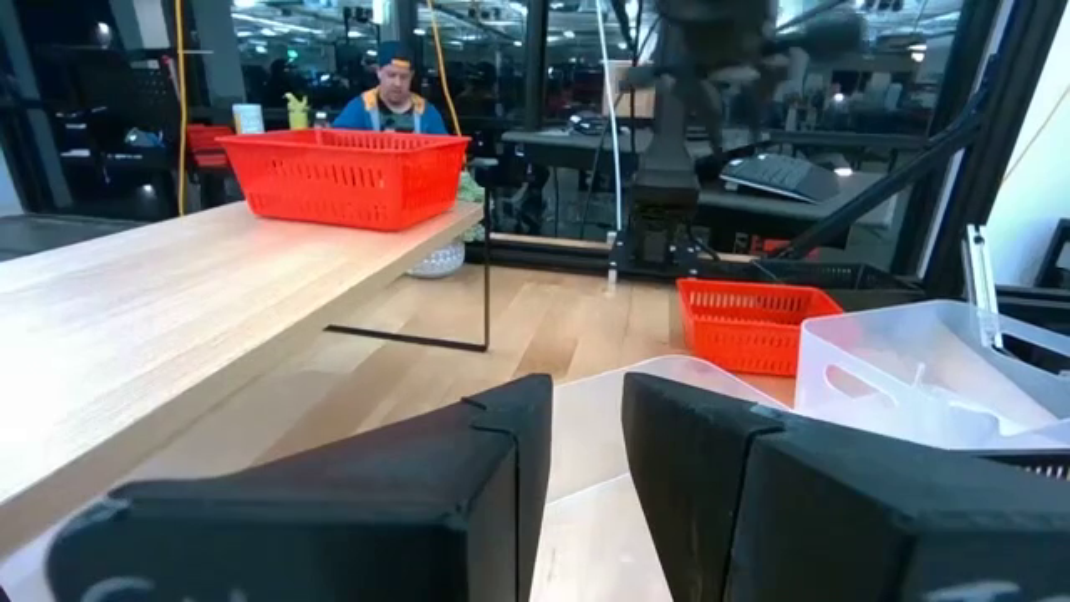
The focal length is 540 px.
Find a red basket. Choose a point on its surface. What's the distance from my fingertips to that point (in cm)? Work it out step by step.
Where the fingertips would meet: pixel (590, 401), depth: about 11.0 cm
Red basket: pixel (370, 181), depth: about 37.4 cm
Ahead = object depth - fingertip depth = 37.4 - 11.0 = 26.4 cm
Right of the fingertips: about -12.7 cm
Down from the fingertips: about -10.6 cm
Straight-line distance = sqrt(ahead^2 + right^2 + down^2) = sqrt(26.4^2 + (-12.7)^2 + (-10.6)^2) = 31.2 cm
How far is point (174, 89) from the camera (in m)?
1.991
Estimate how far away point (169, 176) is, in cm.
219.7
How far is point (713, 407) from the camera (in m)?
0.075
